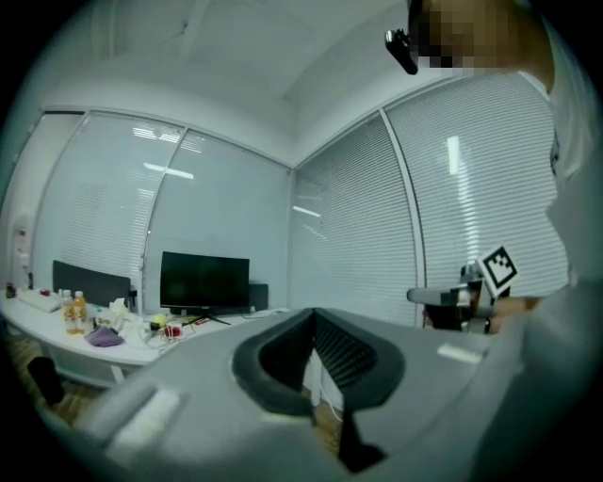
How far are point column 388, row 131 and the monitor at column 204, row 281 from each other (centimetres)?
157.6 centimetres
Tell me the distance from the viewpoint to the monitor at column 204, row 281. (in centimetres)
80.8 centimetres
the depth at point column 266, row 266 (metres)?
1.293 metres
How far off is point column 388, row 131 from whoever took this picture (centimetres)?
72.9 centimetres
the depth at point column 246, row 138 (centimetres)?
123.6 centimetres
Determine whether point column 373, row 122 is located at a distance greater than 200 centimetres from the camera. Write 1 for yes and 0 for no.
0
